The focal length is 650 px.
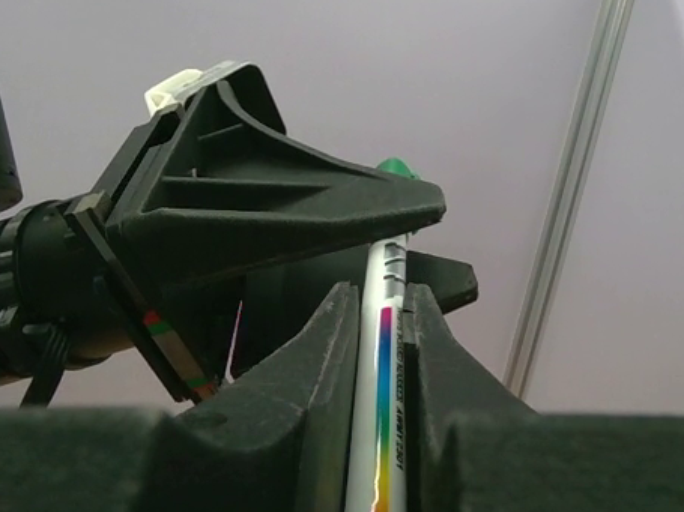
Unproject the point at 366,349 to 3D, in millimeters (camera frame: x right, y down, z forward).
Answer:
(5, 17, 123)

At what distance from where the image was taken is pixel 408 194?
174mm

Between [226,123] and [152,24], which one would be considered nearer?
[226,123]

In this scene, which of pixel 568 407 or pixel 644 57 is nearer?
pixel 644 57

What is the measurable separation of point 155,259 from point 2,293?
0.07m

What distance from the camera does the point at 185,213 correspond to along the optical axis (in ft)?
0.56

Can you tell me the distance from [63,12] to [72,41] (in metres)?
0.02

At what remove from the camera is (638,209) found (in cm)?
79.6

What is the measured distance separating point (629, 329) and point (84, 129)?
66.8 cm

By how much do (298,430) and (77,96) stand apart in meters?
0.59

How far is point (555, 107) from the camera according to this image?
844 millimetres

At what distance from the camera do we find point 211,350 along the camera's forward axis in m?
0.20

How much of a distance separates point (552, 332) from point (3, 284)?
81.5 cm

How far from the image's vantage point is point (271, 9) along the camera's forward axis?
0.64 metres

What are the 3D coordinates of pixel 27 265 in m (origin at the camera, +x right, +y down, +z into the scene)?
(-0.099, 0.002, 0.218)

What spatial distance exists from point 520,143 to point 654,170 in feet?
0.57

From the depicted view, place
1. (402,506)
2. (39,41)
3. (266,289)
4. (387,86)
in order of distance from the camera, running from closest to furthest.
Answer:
(402,506)
(266,289)
(39,41)
(387,86)

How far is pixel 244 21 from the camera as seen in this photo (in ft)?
2.09

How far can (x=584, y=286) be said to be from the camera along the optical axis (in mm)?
870

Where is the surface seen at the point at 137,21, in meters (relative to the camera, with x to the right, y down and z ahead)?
(-0.184, -0.213, 0.595)

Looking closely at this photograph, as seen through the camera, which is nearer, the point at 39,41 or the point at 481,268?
the point at 39,41

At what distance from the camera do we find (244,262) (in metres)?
0.17

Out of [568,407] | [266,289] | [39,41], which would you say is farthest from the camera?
[568,407]
